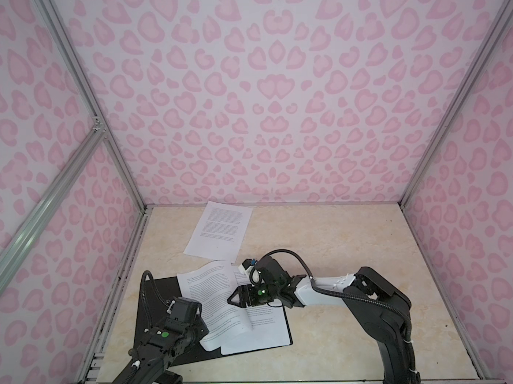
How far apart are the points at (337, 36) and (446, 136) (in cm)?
53.3
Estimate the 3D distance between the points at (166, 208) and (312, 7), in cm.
90.4
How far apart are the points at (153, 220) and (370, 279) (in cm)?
94.9
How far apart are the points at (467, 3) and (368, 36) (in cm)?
25.1
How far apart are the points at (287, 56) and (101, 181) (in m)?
0.759
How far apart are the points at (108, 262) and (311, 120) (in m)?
0.916
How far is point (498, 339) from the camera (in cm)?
80.2
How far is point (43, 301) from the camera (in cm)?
72.4
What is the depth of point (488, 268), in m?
0.839
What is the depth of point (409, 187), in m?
1.195
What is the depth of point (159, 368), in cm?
56.1
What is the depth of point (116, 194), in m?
1.087
